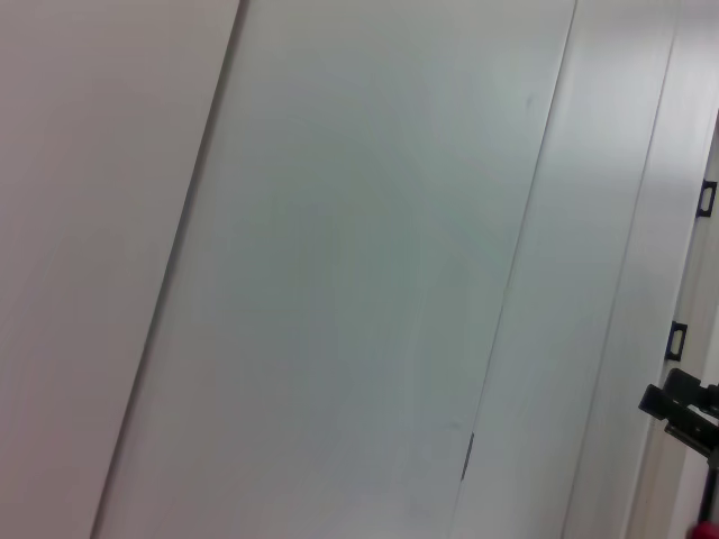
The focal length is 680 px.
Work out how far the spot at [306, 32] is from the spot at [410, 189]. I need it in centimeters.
12.8 cm

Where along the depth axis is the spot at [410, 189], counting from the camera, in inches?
16.8 in

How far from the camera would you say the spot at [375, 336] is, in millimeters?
445 mm

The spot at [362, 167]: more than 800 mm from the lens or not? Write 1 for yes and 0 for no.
0

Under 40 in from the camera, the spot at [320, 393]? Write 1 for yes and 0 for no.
1

